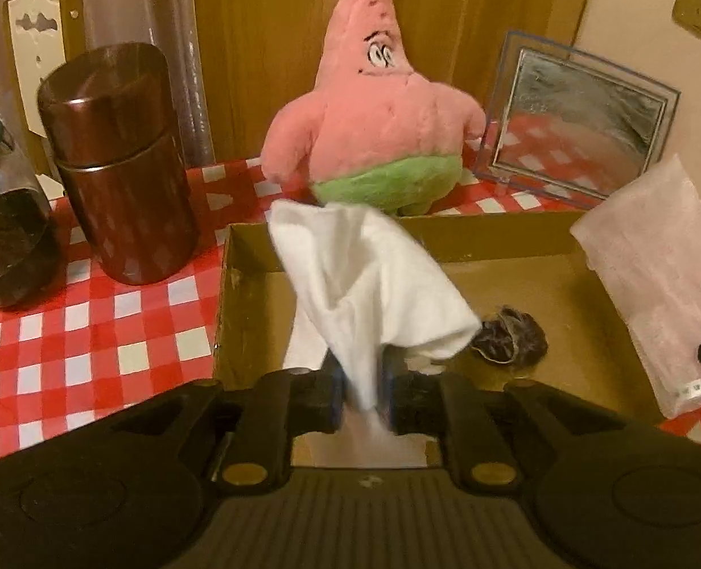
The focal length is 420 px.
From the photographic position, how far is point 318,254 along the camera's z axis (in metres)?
0.137

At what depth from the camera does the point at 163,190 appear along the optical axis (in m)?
0.315

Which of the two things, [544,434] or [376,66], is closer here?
[544,434]

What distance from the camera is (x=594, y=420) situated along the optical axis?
0.074 metres

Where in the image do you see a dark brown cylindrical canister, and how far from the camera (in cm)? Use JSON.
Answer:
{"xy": [116, 162], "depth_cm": 26.6}

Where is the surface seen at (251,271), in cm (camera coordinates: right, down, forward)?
(-8.6, -1.1, 35.9)

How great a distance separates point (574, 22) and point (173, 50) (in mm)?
1102

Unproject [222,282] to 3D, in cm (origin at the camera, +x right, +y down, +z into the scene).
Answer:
(-9.1, -0.1, 29.3)

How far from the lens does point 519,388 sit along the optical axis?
0.302ft

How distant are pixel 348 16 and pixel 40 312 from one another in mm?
412

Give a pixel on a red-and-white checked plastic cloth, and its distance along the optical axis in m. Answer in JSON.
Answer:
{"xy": [96, 333], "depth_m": 0.329}

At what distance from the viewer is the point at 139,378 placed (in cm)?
31.0

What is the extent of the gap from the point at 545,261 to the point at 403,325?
1.030 ft

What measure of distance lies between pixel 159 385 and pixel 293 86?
33.3 centimetres

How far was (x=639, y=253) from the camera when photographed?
211mm

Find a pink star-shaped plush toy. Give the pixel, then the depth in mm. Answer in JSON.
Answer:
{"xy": [375, 99], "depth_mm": 331}

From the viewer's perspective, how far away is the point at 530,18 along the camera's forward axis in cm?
43.3

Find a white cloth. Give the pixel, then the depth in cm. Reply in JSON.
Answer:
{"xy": [375, 282], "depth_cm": 14.3}

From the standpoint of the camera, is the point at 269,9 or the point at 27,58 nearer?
the point at 269,9

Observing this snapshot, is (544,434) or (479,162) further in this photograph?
(479,162)

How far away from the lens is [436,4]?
0.392 metres

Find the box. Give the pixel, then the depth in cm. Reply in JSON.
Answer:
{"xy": [523, 236], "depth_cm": 37.4}
